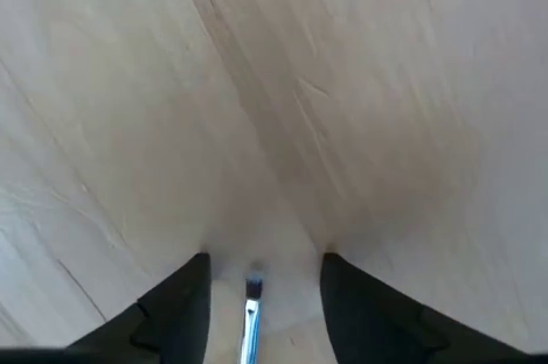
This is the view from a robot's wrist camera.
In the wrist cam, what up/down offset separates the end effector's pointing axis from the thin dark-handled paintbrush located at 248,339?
down: 14 millimetres
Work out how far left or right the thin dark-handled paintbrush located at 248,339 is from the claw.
left: 7 millimetres
